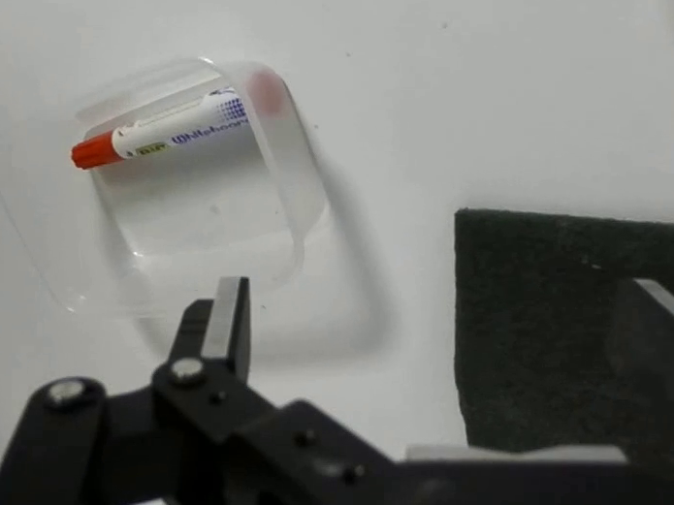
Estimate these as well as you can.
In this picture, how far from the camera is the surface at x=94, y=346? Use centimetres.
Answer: I'd estimate 47.4 centimeters.
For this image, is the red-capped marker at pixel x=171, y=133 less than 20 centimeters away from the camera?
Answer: Nope
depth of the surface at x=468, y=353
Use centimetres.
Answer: Estimated at 32.5 centimeters.
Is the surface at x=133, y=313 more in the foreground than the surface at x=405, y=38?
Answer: Nope
